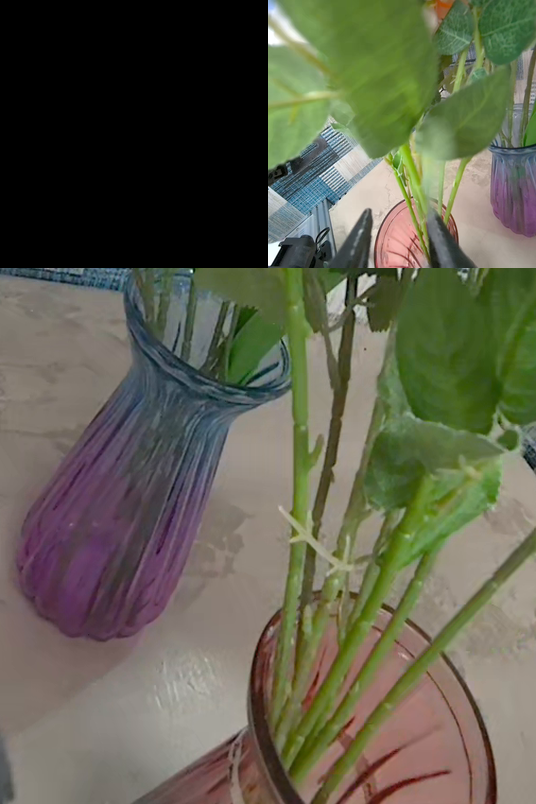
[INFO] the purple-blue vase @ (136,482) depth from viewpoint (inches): 15.7
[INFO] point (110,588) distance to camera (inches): 17.4
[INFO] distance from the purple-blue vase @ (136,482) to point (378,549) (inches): 7.1
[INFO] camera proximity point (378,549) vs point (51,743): point (378,549)
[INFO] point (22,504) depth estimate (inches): 20.3
